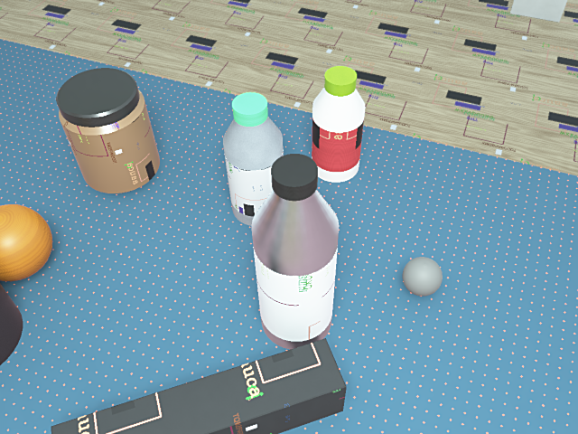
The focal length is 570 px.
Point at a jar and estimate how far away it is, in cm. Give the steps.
Location: (108, 129)
Opposite edges: (85, 70), (134, 188)
Size in the image = √((134 − 85)² + (188 − 70)²) = 128 px
Physical size ≈ 12.5 cm
Distance = focal length × physical size / size in the image = 570 × 12.5 / 128 = 55.7 cm
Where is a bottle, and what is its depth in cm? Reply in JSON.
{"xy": [250, 155], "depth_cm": 50.0}
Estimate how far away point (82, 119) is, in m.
0.53
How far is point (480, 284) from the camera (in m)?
0.52
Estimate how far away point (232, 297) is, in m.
0.52
